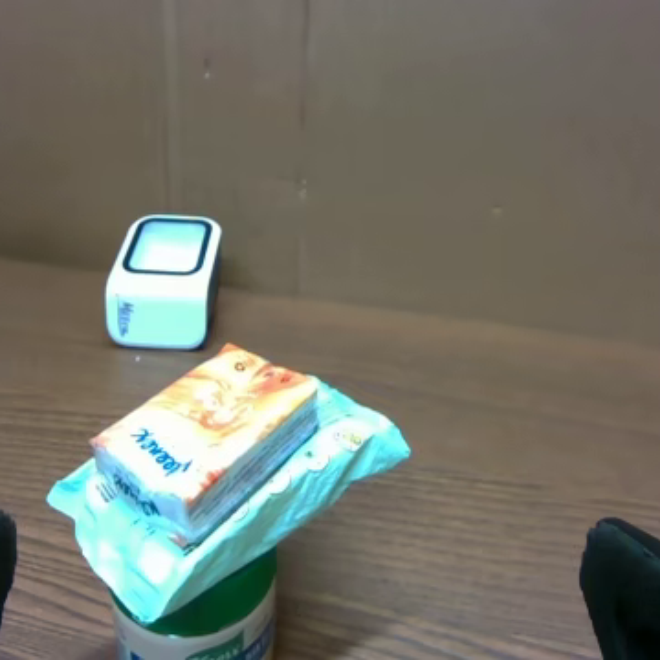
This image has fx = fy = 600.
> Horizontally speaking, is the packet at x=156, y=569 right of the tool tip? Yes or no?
No
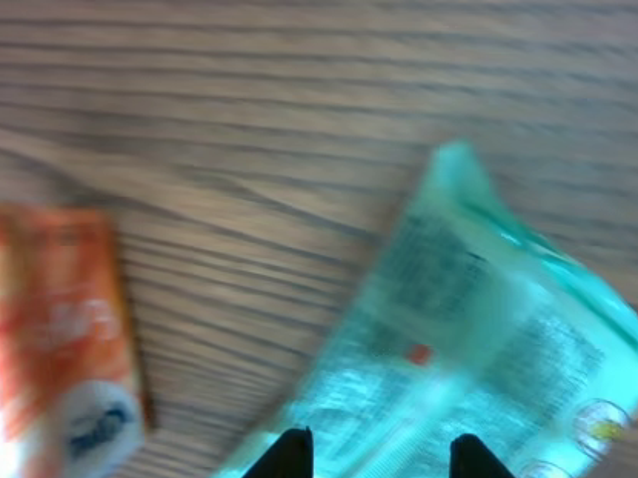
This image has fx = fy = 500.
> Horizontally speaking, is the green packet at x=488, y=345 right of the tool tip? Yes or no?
Yes
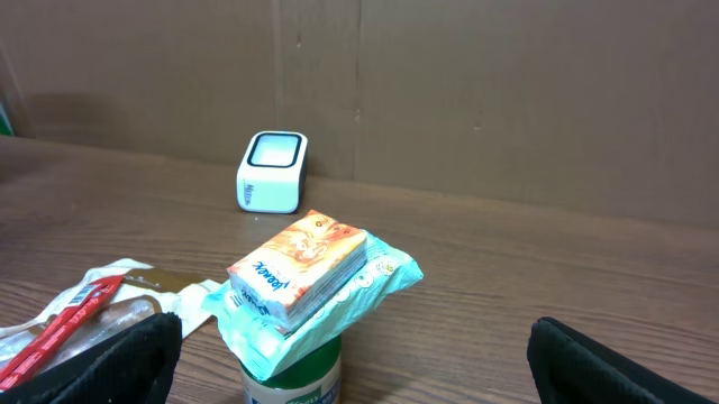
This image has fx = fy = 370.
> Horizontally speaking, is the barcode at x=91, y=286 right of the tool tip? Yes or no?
No
